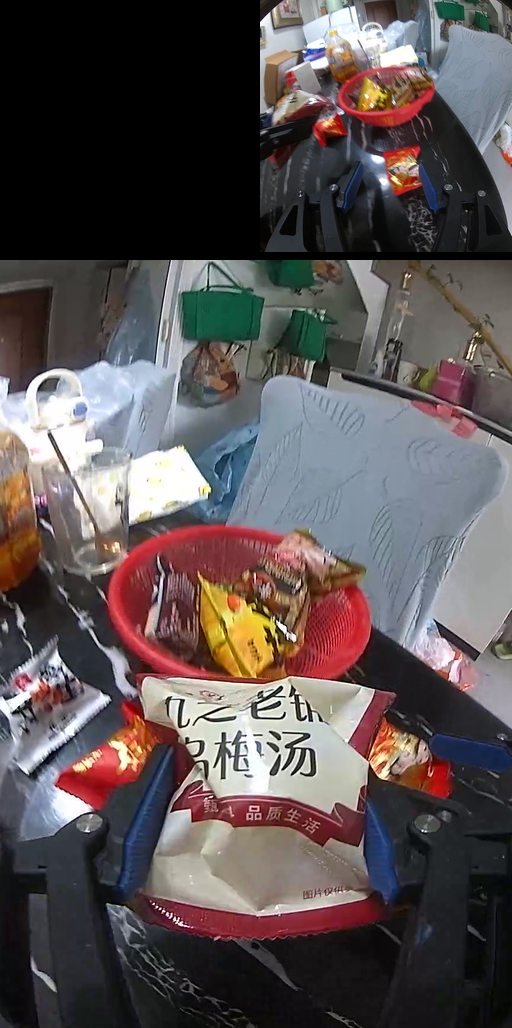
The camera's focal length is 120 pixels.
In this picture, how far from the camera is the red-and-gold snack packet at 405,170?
roughly 14.9 centimeters
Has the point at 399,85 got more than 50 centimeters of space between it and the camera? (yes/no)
no
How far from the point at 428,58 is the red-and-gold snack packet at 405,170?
roughly 214.1 centimeters
